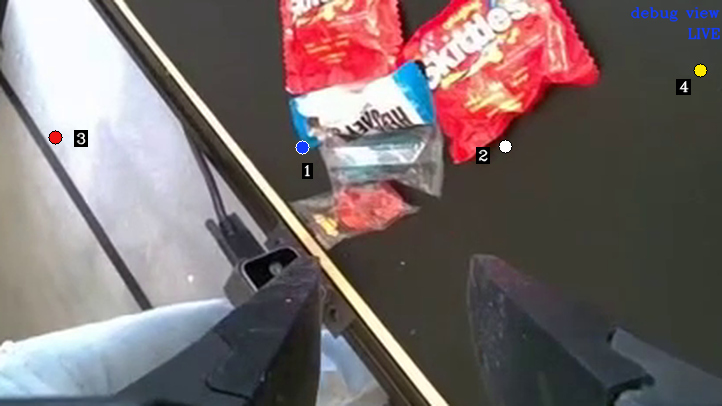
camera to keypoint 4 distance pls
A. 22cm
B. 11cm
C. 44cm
A
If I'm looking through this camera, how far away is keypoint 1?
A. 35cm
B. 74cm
A
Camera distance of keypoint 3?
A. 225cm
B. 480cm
A
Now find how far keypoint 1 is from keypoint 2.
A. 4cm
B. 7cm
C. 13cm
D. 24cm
C
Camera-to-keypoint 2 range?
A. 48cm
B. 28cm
B
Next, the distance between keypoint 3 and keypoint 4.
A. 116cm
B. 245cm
B
